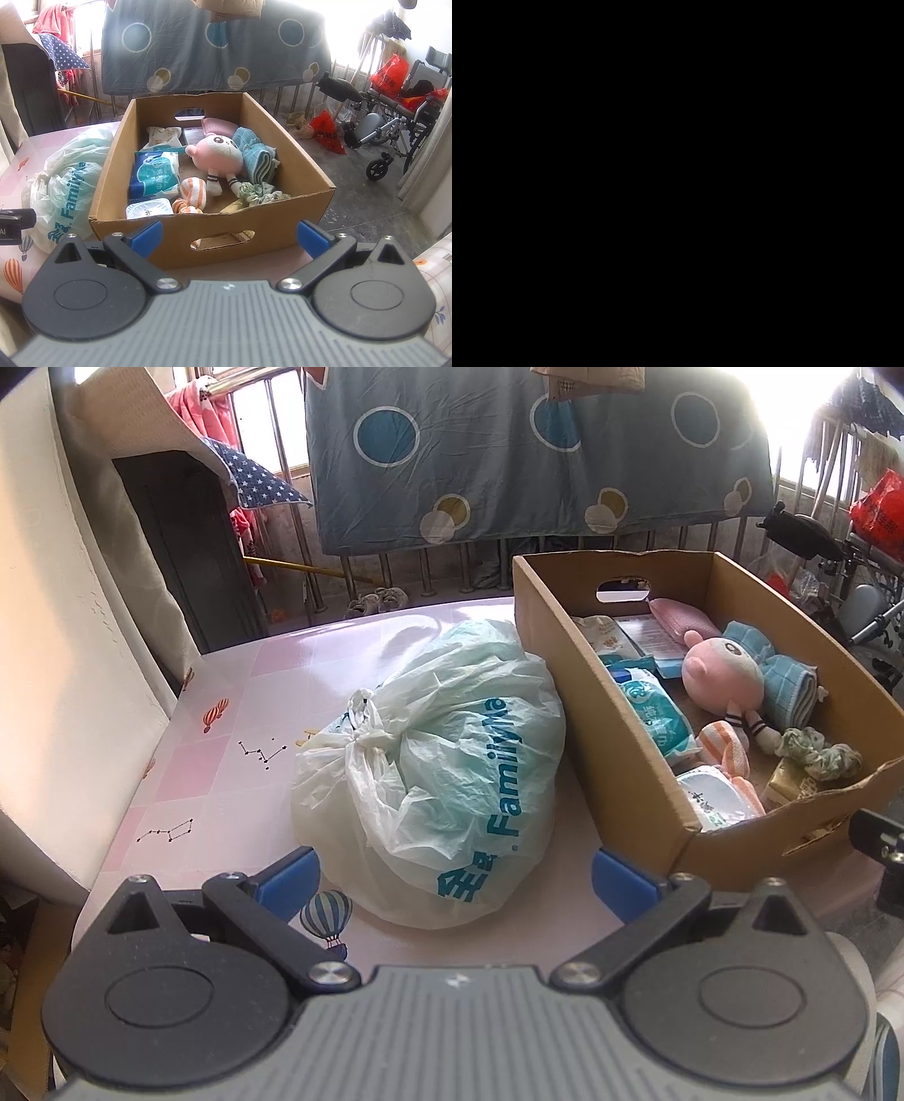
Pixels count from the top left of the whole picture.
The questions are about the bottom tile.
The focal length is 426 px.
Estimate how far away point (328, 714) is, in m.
0.475
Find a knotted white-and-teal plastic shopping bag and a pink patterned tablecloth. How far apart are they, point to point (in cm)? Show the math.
Knotted white-and-teal plastic shopping bag: pixel (447, 774), depth ≈ 28.8 cm
Pink patterned tablecloth: pixel (227, 762), depth ≈ 44.3 cm
Offset in the image plane ≈ 25.9 cm
Depth offset = 44.3 - 28.8 = 15.5 cm
Total distance = sqrt(offset in the image plane^2 + depth offset^2) = sqrt(25.9^2 + 15.5^2) = 30.2 cm
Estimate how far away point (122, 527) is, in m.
0.390
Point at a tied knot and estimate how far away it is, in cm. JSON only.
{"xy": [365, 737], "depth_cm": 31.0}
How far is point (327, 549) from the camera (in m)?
1.388
